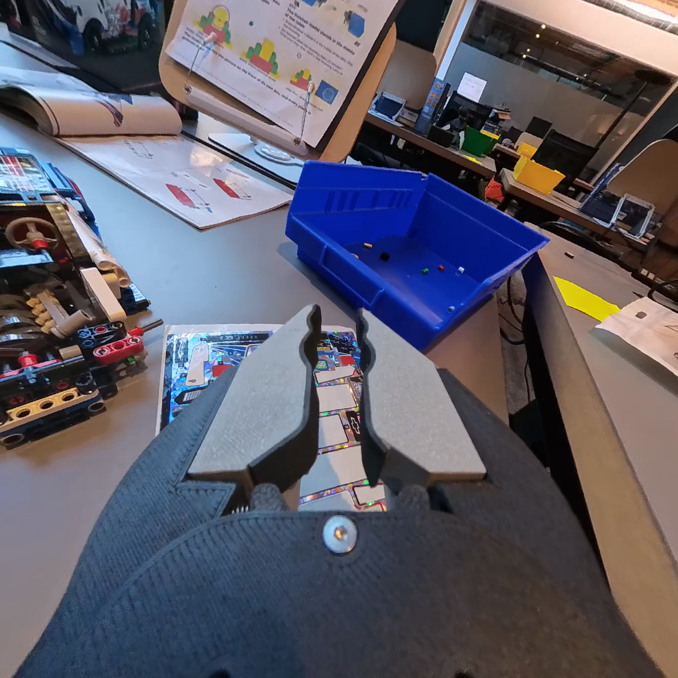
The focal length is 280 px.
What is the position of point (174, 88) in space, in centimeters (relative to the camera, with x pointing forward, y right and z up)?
(46.5, -26.9, 40.9)

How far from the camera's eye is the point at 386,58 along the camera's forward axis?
16.83 inches

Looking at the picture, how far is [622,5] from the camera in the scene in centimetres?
398.4

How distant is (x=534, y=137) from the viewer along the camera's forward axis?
4060 mm

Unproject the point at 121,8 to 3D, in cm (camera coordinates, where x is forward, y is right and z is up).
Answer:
(49.9, -38.1, 58.0)

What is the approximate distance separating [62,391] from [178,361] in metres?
0.062

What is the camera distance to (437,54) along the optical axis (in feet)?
14.859

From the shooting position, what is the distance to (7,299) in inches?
6.04

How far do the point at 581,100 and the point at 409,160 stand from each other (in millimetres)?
5057

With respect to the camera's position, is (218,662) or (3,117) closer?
(218,662)

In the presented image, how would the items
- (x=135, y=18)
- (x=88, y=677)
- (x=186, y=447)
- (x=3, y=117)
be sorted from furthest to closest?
(x=135, y=18)
(x=3, y=117)
(x=186, y=447)
(x=88, y=677)

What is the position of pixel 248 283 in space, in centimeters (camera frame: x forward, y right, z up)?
(28.3, -9.0, 5.5)

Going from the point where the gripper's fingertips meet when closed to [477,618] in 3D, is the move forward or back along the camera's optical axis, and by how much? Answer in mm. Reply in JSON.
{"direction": "back", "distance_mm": 112}

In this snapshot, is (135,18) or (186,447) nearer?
(186,447)

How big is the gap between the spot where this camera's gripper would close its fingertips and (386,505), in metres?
0.119

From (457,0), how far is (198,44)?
6.375m

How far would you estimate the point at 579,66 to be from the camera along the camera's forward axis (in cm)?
435.4

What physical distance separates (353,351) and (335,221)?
189mm

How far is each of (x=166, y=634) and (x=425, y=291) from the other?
0.389m

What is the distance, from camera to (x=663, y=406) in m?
0.201

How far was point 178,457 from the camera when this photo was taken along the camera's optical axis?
0.218 ft

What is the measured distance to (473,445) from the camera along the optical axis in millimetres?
70

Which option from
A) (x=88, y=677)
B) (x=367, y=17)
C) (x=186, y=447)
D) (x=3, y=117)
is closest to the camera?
(x=88, y=677)

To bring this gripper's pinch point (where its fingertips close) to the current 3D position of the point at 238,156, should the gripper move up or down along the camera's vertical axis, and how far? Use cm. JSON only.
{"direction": "up", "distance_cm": 33.1}

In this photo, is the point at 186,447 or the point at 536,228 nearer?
the point at 186,447

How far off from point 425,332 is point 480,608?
0.217 meters

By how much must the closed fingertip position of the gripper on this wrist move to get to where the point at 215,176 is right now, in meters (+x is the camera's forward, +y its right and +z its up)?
(0.278, -0.186, 0.233)
